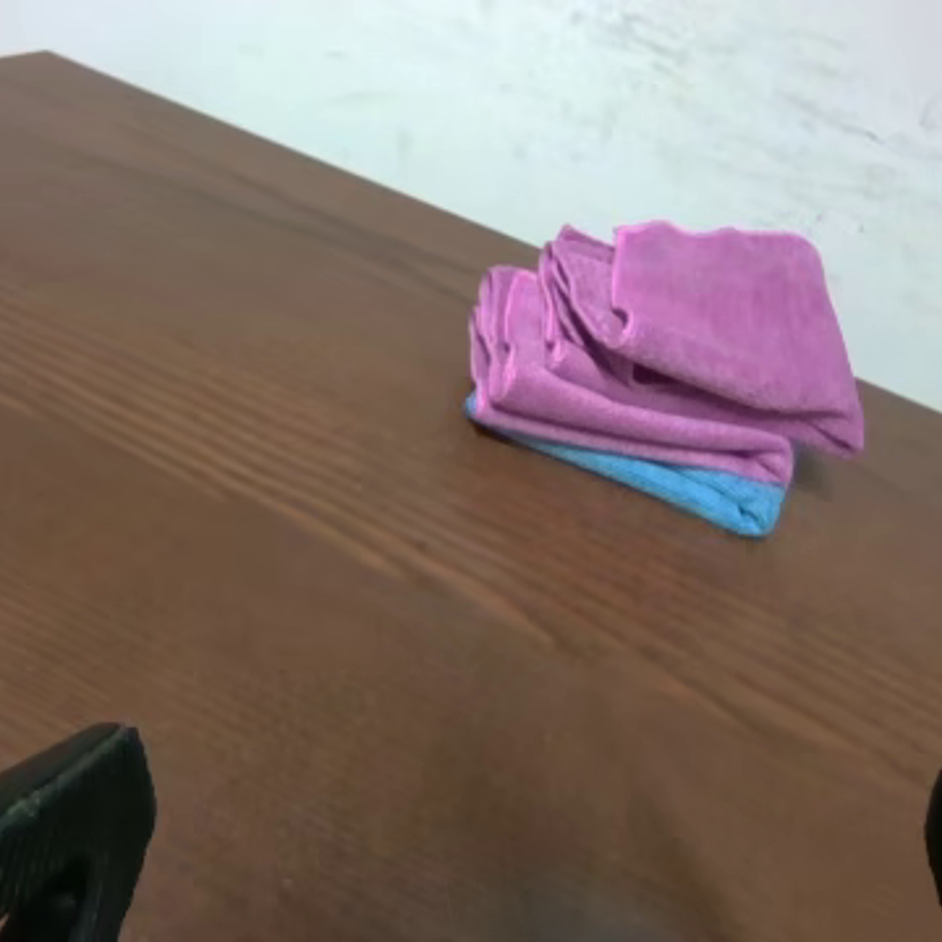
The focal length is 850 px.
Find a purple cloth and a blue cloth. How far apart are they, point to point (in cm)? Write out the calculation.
Purple cloth: pixel (694, 331), depth ≈ 37.3 cm
Blue cloth: pixel (733, 501), depth ≈ 40.2 cm
Offset across the image ≈ 7.9 cm
Depth offset = 40.2 - 37.3 = 2.9 cm
Total distance = √(offset across the image² + depth offset²) = √(7.9² + 2.9²) = 8.4 cm
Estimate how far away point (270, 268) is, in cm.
48.5
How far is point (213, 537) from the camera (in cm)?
31.5
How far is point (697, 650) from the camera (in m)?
0.340
